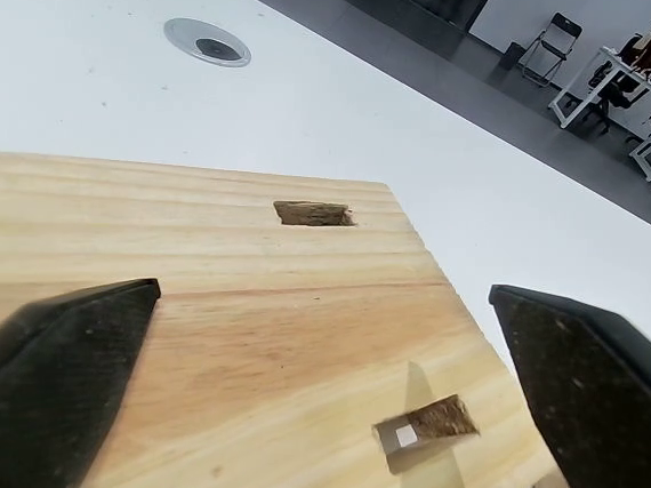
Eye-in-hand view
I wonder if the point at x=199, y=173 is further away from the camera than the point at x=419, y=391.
yes
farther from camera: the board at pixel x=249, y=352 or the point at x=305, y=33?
point at x=305, y=33
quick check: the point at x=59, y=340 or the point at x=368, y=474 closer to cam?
point at x=59, y=340
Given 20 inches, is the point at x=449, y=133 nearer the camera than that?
yes
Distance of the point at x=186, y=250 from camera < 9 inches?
yes
